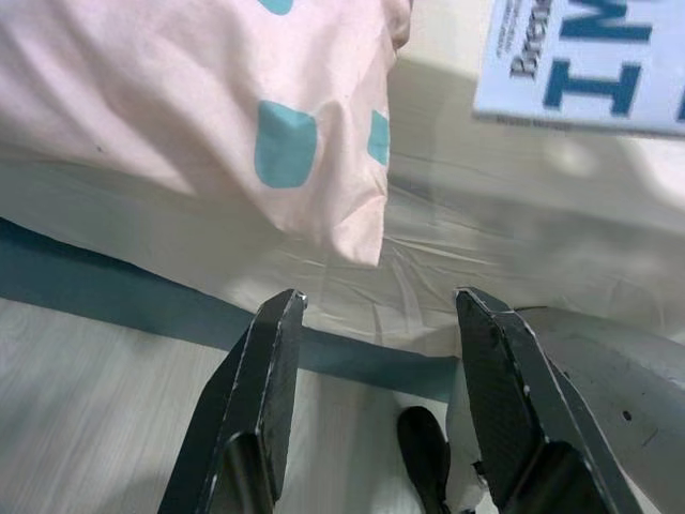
By my estimate, pixel (x=572, y=183) is 0.333 m from the camera.
The distance between the lens and pixel (x=405, y=338) is 0.468 m.
The camera depth at pixel (x=267, y=456) is 0.072 m.
In camera coordinates, pixel (x=447, y=255) has a depth of 0.366 m.
